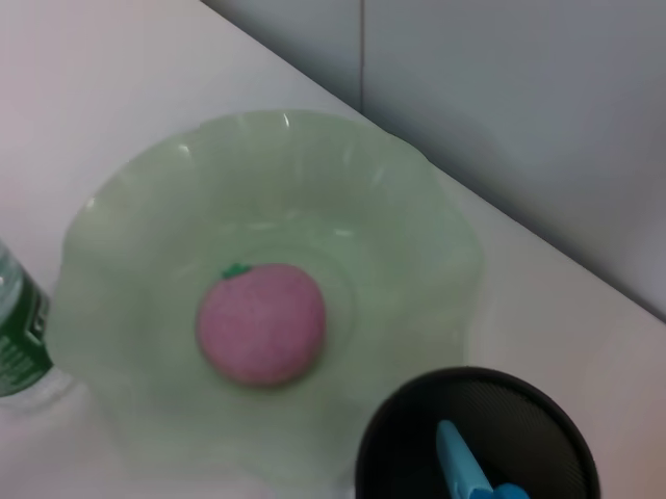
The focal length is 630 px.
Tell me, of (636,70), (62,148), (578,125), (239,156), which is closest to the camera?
(636,70)

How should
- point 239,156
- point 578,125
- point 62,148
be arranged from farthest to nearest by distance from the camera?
point 62,148, point 239,156, point 578,125

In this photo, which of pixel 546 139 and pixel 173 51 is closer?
pixel 546 139

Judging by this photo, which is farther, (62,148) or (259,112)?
(62,148)

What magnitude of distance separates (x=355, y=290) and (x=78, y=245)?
0.152m

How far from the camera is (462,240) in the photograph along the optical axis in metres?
0.341

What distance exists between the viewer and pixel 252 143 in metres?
0.370

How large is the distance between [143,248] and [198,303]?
4.3cm

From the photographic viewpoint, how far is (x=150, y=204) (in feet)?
1.170

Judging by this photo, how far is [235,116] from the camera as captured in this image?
0.371m

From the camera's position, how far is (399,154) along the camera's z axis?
36.2 centimetres

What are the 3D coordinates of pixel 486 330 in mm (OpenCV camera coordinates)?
(82, 44, 354)

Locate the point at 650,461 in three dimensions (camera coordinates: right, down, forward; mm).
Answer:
(154, 104, 314)

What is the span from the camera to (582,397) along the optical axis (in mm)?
332

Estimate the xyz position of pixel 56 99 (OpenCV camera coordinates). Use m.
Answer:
(-0.204, -0.110, 0.459)

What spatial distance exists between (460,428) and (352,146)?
18.6 cm

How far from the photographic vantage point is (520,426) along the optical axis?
232 millimetres

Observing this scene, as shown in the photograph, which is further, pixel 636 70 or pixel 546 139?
pixel 546 139

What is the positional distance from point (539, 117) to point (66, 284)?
10.20 inches

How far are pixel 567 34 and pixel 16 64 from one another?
398 mm

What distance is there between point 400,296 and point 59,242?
0.696 ft

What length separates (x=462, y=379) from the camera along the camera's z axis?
0.235 m

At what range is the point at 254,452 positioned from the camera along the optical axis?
1.052 ft
